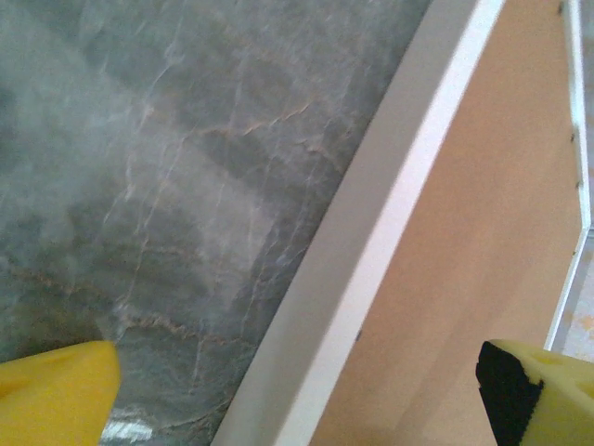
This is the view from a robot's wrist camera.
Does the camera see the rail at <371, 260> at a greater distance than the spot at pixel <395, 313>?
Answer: No
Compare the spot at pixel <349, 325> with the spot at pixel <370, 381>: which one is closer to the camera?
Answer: The spot at pixel <349, 325> is closer.
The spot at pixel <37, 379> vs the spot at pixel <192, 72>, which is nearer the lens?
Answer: I'd say the spot at pixel <37, 379>.
